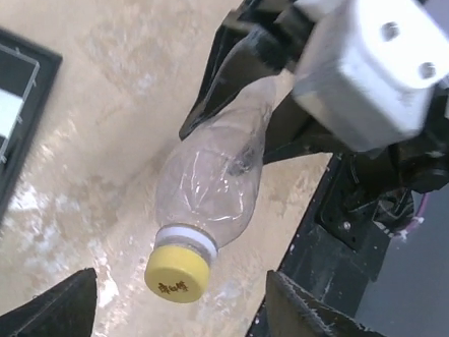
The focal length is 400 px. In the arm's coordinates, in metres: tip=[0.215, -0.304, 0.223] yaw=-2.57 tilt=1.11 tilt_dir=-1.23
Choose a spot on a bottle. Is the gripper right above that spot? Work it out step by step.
Bottle: pixel (209, 178)
Going straight down, the gripper lands at: (149, 281)
Offset right in the image: about 0.030 m
Offset up in the image: about 0.052 m
Image right, in the arm's axes = (cos(yaw), sin(yaw)) = (cos(-2.57), sin(-2.57)) = (-0.841, -0.541)
Image up, in the arm's axes = (-sin(yaw), cos(yaw)) = (0.541, -0.841)
Move = offset right * image right + offset up * image up = 0.030 * (-0.841, -0.541) + 0.052 * (0.541, -0.841) = (0.003, -0.060) m
Goal = tip + move = (0.215, -0.304) + (0.003, -0.060) = (0.218, -0.364) m
Length of the move = sqrt(0.003^2 + (-0.060)^2) = 0.060 m
Lined up (within 0.02 m)? 0.060 >= 0.02, so no
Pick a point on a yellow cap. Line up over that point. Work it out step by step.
Yellow cap: pixel (178, 272)
Going straight down, the gripper lands at: (149, 281)
Offset right in the image: about 0.012 m
Offset up in the image: about 0.003 m
Image right, in the arm's axes = (cos(yaw), sin(yaw)) = (cos(-2.57), sin(-2.57)) = (-0.841, -0.541)
Image up, in the arm's axes = (-sin(yaw), cos(yaw)) = (0.541, -0.841)
Move = offset right * image right + offset up * image up = 0.012 * (-0.841, -0.541) + 0.003 * (0.541, -0.841) = (-0.008, -0.009) m
Goal = tip + move = (0.215, -0.304) + (-0.008, -0.009) = (0.207, -0.313) m
Length of the move = sqrt((-0.008)^2 + (-0.009)^2) = 0.012 m
Lined up to begin with (within 0.02 m)? 0.012 < 0.02, so yes
